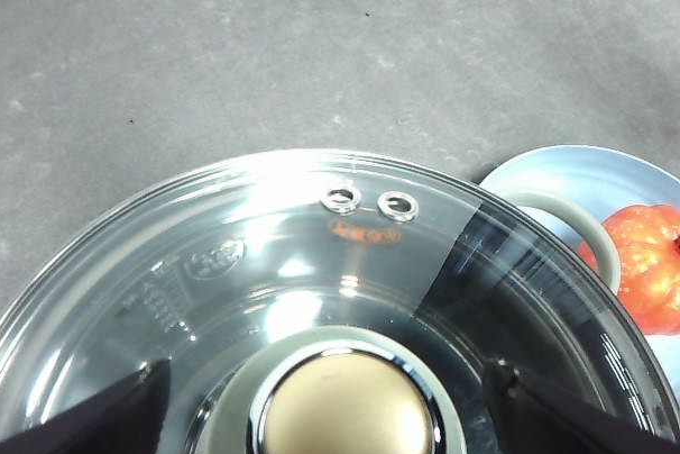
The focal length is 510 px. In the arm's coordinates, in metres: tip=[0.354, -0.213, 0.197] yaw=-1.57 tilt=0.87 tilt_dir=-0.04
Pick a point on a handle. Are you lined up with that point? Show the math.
Handle: at (559, 207)
Spot straight below the gripper: (329, 373)
Offset right in the image ~ 0.110 m
Offset up in the image ~ 0.100 m
Image right, in the arm's axes = (cos(yaw), sin(yaw)) = (cos(-1.57), sin(-1.57)) = (0.001, -1.000)
Image up, in the arm's axes = (-sin(yaw), cos(yaw)) = (1.000, 0.001)
Move = offset right * image right + offset up * image up = 0.110 * (0.001, -1.000) + 0.100 * (1.000, 0.001) = (0.100, -0.110) m
Target = tip + move = (0.354, -0.213) + (0.100, -0.110) = (0.454, -0.323) m
Distance to move = sqrt(0.100**2 + (-0.110)**2) = 0.149 m
Lined up (within 0.02 m)? 0.149 >= 0.02, so no
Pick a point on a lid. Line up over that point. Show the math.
Lid: at (217, 272)
Spot straight below the gripper: (329, 373)
Offset right in the image ~ -0.046 m
Offset up in the image ~ 0.066 m
Image right, in the arm's axes = (cos(yaw), sin(yaw)) = (cos(-1.57), sin(-1.57)) = (0.001, -1.000)
Image up, in the arm's axes = (-sin(yaw), cos(yaw)) = (1.000, 0.001)
Move = offset right * image right + offset up * image up = -0.046 * (0.001, -1.000) + 0.066 * (1.000, 0.001) = (0.066, 0.046) m
Target = tip + move = (0.354, -0.213) + (0.066, 0.046) = (0.420, -0.167) m
Distance to move = sqrt(0.066**2 + 0.046**2) = 0.080 m
Lined up already (within 0.02 m)? 0.080 >= 0.02, so no
